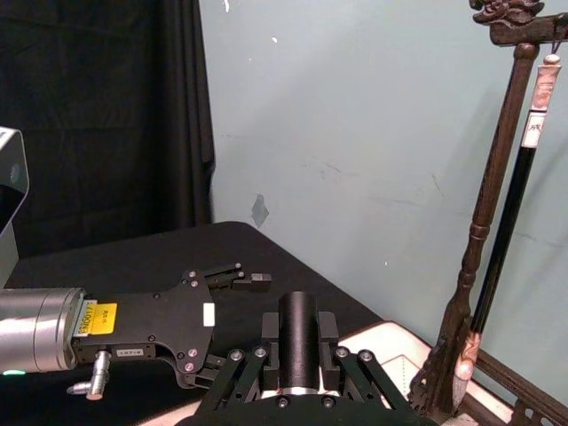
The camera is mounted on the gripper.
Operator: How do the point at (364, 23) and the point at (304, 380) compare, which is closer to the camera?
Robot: The point at (304, 380).
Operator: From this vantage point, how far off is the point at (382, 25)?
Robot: Approx. 41.4 centimetres.
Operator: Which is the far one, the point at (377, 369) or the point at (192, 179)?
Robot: The point at (192, 179).
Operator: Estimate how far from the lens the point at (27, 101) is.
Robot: Approx. 70.4 centimetres.
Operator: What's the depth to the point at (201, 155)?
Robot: Approx. 89.8 centimetres.
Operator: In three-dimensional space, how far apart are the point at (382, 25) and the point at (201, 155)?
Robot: Approx. 58.8 centimetres.
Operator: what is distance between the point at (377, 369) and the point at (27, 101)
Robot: Approx. 84.4 centimetres.
